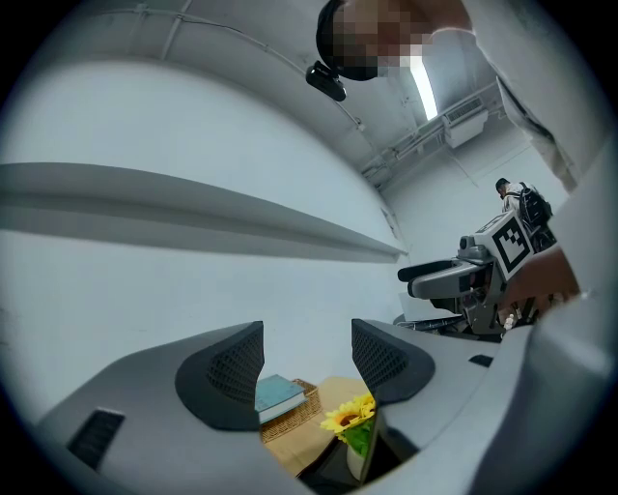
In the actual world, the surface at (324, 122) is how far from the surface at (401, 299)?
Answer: 2.28 meters
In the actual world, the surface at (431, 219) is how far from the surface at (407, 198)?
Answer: 0.69 meters
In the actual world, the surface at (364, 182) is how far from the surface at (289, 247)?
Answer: 2.23 meters
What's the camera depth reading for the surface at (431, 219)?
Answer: 2.34 meters
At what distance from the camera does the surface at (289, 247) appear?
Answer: 0.73 meters
